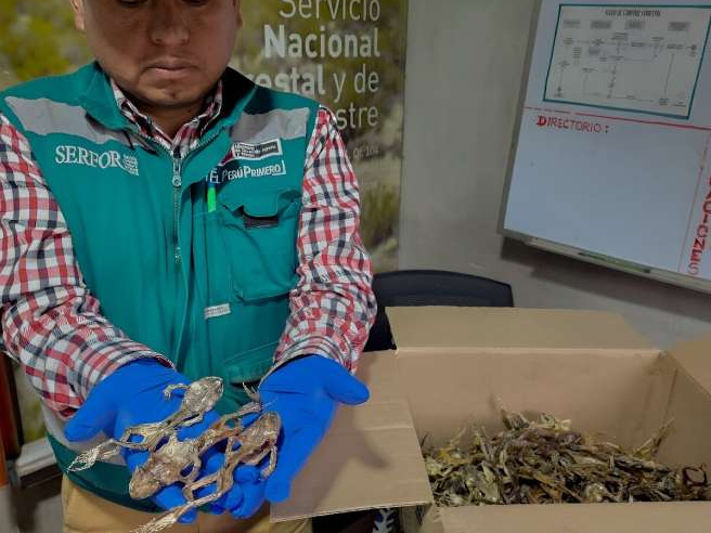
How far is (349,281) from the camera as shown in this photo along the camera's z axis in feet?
3.37

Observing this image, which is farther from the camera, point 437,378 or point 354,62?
point 354,62

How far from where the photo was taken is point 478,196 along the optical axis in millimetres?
2189

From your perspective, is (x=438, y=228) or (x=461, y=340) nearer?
(x=461, y=340)

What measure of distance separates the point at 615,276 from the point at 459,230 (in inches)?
23.1

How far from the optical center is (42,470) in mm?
1587

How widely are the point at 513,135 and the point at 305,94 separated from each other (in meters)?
0.67

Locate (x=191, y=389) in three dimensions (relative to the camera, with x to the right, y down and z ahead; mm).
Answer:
(-204, 153, 783)

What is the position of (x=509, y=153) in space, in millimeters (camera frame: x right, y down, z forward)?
(497, -364, 2006)

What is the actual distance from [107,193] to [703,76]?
1427 millimetres

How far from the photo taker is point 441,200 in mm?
2309

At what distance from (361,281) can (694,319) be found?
1.19m

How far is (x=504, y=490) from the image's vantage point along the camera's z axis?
1144 millimetres

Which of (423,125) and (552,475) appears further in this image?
(423,125)

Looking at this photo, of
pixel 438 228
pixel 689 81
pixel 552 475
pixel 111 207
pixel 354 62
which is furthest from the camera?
pixel 438 228

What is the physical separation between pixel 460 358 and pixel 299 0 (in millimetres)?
1152

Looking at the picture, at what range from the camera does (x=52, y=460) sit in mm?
1582

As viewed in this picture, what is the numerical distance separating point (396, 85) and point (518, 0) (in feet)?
1.59

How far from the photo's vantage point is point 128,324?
972 mm

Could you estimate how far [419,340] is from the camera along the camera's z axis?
45.5 inches

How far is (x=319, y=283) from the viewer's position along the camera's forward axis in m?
1.04

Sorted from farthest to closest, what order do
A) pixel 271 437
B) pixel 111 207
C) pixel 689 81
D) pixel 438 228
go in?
pixel 438 228 > pixel 689 81 > pixel 111 207 > pixel 271 437

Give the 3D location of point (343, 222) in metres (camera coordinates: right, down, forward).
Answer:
(-0.02, -0.07, 1.06)
